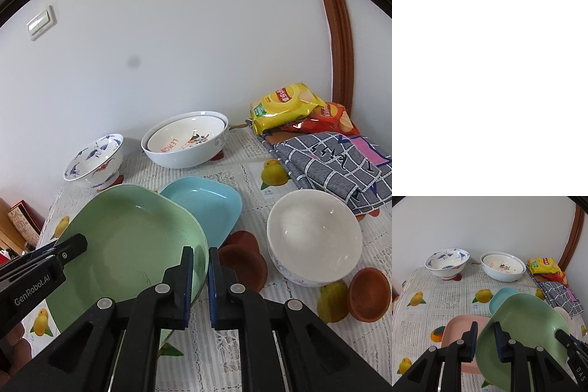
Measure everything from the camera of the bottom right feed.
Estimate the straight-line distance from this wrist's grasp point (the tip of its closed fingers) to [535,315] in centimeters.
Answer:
9.2

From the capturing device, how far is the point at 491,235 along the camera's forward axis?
0.38 metres

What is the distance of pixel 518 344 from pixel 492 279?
32.2 cm

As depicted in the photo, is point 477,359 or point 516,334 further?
point 516,334

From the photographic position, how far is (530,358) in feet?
0.20

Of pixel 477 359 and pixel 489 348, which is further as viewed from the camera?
pixel 489 348

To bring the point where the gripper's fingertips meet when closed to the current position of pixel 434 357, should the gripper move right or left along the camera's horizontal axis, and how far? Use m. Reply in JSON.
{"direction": "left", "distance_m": 0.037}

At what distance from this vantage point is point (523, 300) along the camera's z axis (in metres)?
0.15

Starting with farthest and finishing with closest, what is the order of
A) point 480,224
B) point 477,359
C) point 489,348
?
point 480,224
point 489,348
point 477,359

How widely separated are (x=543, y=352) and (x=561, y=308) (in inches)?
11.08

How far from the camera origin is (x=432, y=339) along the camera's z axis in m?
0.19

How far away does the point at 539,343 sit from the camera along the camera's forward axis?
127mm

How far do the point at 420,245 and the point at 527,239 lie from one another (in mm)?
551

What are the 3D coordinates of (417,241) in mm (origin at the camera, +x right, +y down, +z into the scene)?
(-343, -267, 288)

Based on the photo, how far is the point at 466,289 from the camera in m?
0.32

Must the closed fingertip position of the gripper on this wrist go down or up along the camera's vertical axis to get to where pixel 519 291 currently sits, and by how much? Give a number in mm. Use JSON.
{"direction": "up", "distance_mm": 52}

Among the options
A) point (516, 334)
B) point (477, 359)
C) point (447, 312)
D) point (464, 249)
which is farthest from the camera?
point (464, 249)

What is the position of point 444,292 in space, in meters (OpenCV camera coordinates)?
(-0.158, -0.008, 0.297)

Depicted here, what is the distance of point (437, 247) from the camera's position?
355 millimetres

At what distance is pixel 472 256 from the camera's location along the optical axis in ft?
1.43

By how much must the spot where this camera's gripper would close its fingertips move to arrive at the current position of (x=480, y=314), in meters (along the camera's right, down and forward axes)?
(-0.020, 0.015, 0.135)

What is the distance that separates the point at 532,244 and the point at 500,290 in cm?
37.4

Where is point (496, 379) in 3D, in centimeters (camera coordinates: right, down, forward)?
(1.0, 10.8, 8.0)

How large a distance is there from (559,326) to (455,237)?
0.48 m

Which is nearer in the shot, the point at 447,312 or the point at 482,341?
the point at 482,341

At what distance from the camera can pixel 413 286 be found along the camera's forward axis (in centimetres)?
29.0

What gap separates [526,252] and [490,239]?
0.737 feet
